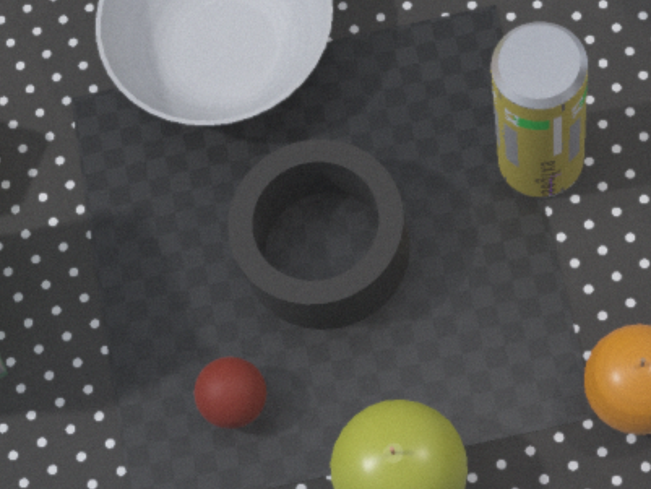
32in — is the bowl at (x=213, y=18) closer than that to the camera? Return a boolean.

False

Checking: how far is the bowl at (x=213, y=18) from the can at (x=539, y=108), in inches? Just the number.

11.0

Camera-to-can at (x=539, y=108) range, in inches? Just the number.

35.4

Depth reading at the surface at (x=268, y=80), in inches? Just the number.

42.1

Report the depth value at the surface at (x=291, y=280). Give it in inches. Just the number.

38.2

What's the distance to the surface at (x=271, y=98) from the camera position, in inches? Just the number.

41.2

